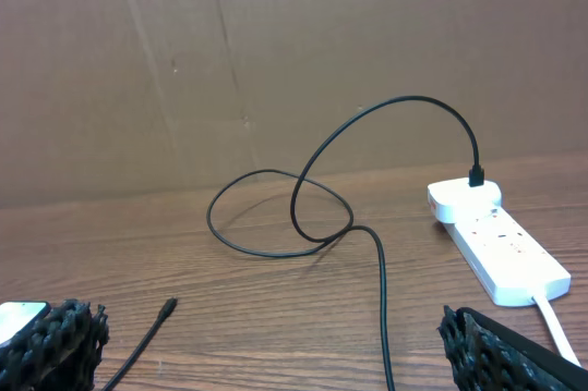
Query: how far r the fingers from the white power strip near <524, 277>
Result: 29.8 centimeters
